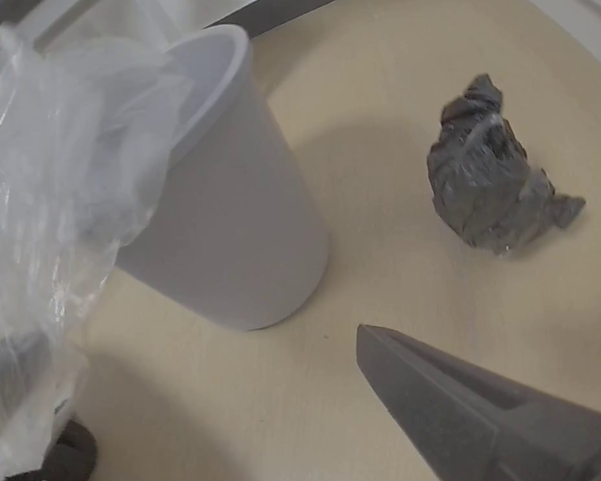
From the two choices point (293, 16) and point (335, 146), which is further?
point (293, 16)

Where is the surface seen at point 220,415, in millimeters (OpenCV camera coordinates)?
(-69, 176, 319)

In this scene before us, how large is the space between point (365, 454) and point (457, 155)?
0.757 feet

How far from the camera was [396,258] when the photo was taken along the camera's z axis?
13.70 inches

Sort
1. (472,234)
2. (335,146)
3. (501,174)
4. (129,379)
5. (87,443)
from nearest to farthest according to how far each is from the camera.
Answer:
(501,174) < (472,234) < (87,443) < (129,379) < (335,146)

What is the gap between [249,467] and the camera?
28.1 centimetres

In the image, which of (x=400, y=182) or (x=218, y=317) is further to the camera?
(x=400, y=182)

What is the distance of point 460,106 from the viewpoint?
215mm

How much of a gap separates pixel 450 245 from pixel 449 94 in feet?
0.744

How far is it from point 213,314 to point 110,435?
0.212 metres

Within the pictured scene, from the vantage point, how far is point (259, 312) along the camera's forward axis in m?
0.330

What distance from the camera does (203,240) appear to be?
0.738 feet

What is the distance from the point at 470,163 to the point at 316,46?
22.91 inches

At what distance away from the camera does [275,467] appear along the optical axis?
276mm

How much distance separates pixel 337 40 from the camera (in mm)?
630

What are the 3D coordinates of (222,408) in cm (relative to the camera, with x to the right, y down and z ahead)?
(-6.9, 17.0, 32.2)

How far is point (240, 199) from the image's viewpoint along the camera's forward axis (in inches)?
8.80

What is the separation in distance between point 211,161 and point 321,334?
0.695 feet

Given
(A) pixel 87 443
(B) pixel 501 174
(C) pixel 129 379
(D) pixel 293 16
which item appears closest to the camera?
(B) pixel 501 174

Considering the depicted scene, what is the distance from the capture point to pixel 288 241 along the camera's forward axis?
0.291 m

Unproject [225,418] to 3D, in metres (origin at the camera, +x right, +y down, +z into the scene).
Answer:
(-0.063, 0.177, 0.315)

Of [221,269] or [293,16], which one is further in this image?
[293,16]

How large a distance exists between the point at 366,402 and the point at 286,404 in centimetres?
7.2
